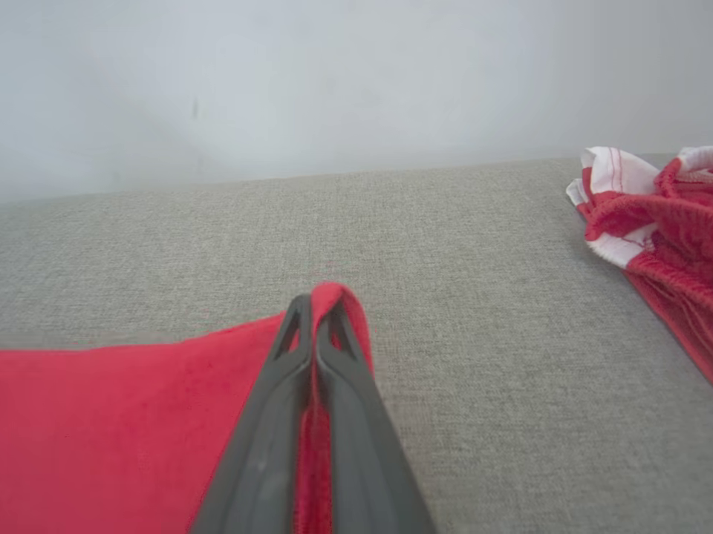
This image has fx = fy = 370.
the point at (559, 265) distance from viewpoint: 7.3 inches.
depth reading for the point at (581, 346): 5.9 inches.
distance camera to the point at (368, 254): 7.7 inches.
the point at (258, 211) distance to camera: 9.2 inches.
the point at (217, 233) depth from viewpoint: 8.5 inches.
